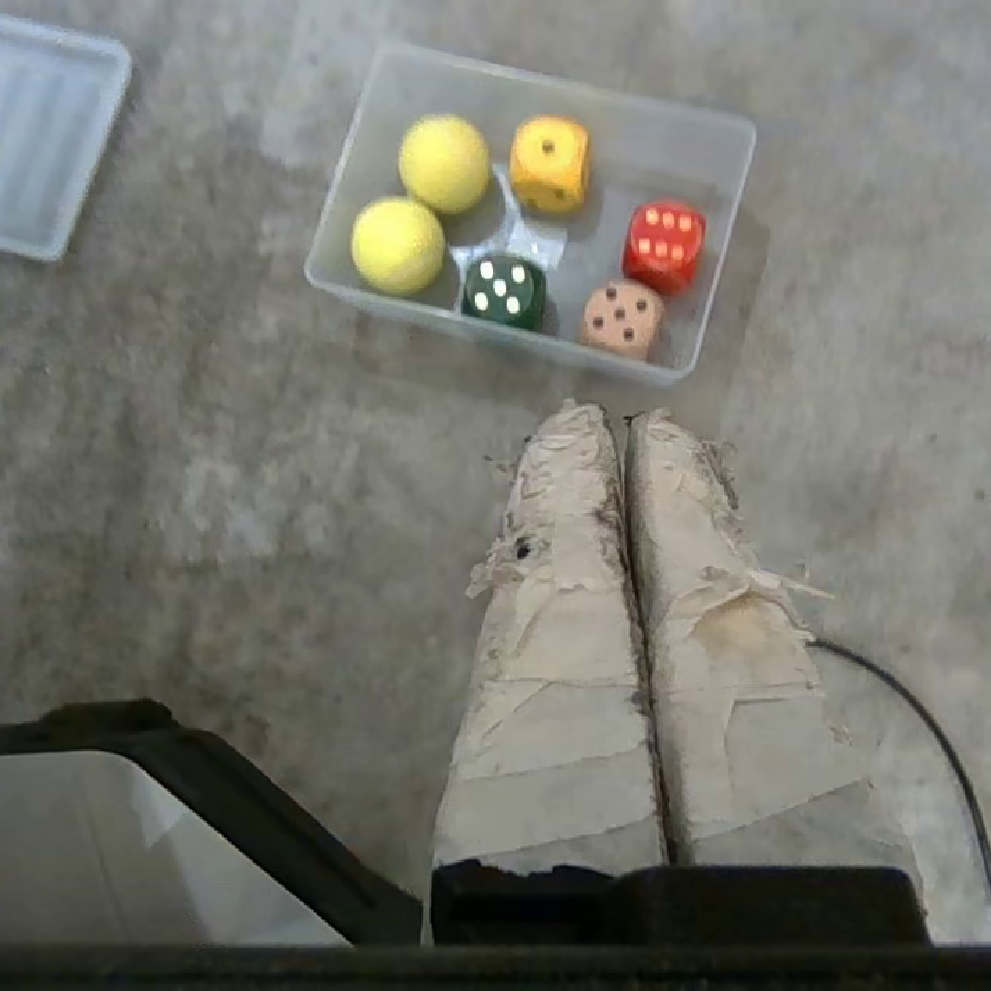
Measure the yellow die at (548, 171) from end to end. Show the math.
Physical size ≈ 6.4 cm
Edges: (547, 213), (551, 116)
Apparent size = sqrt((551 - 547)^2 + (213 - 116)^2) = 97 px
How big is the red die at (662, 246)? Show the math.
Physical size ≈ 6.0 cm
Edges: (652, 287), (675, 200)
Apparent size = sqrt((675 - 652)^2 + (287 - 200)^2) = 90 px
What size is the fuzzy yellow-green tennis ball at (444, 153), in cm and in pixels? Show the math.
Physical size ≈ 6.5 cm
Edges: (444, 116), (444, 213)
Apparent size = 213 - 116 = 97 px
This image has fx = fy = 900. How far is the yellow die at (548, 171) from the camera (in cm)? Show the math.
Depth = focal length * physical size / apparent size = 900 * 6.4 / 97 = 59.4 cm
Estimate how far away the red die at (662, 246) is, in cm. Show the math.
Depth = focal length * physical size / apparent size = 900 * 6.0 / 90 = 60.0 cm
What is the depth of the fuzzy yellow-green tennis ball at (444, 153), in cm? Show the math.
Depth = focal length * physical size / apparent size = 900 * 6.5 / 97 = 60.3 cm
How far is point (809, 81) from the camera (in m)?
0.655
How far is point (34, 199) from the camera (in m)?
0.695
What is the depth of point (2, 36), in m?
0.717
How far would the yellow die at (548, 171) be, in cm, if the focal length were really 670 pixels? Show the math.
Depth = focal length * physical size / apparent size = 670 * 6.4 / 97 = 44.2 cm
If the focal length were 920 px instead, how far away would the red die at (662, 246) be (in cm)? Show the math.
Depth = focal length * physical size / apparent size = 920 * 6.0 / 90 = 61.3 cm
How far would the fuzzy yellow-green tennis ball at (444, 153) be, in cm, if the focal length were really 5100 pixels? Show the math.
Depth = focal length * physical size / apparent size = 5100 * 6.5 / 97 = 341.8 cm
